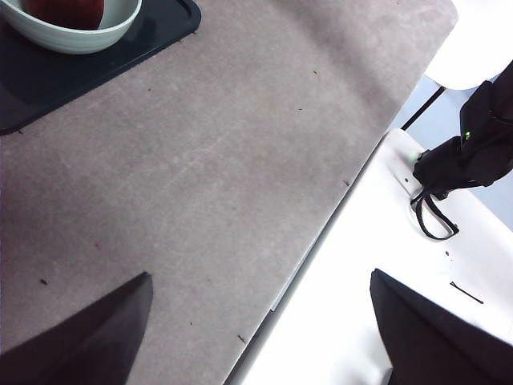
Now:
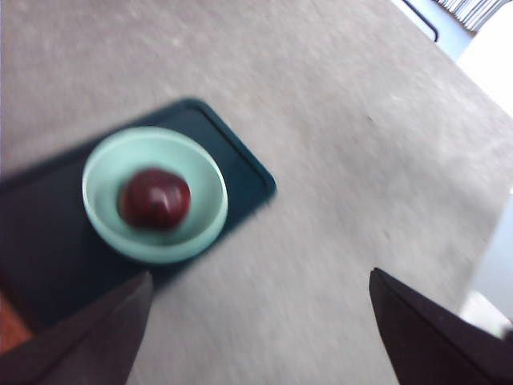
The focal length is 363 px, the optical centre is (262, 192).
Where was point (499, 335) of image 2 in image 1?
[417, 162]
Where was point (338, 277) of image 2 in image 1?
[267, 102]
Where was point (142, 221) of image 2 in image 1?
[51, 16]
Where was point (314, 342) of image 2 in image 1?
[244, 152]
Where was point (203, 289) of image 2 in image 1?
[127, 98]
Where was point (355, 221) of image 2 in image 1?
[284, 58]
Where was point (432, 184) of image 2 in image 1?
[361, 36]
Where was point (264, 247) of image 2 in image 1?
[191, 69]
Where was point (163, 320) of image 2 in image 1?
[86, 120]
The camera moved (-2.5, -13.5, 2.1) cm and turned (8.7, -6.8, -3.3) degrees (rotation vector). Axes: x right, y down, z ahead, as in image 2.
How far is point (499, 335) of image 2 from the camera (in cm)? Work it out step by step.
Same point in image 1: (417, 162)
Lens distortion: small
With the camera's turn undone = (417, 162) rotated by (-8.7, 6.8, 3.3) degrees = (471, 228)
Parallax in y = 228 - 335 = -107 px
Pixels from centre = 228 - 192 = 36 px
Depth = (focal length × move down - pixels from centre × move ahead) / parallax = (363 × (-13.5) - 36 × 2.1) / (-107) = (-4900.5 - 75.6) / (-107) = -4976.1 / (-107) = 46.5 cm
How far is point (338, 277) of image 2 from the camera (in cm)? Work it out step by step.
Same point in image 1: (267, 102)
Lens distortion: small
With the camera's turn undone = (267, 102) rotated by (-8.7, 6.8, 3.3) degrees = (313, 160)
Parallax in y = 160 - 277 = -117 px
Pixels from centre = 160 - 192 = -32 px
Depth = (focal length × move down - pixels from centre × move ahead) / parallax = (363 × (-13.5) - (-32) × 2.1) / (-117) = (-4900.5 - (-67.2)) / (-117) = -4833.3 / (-117) = 41.3 cm
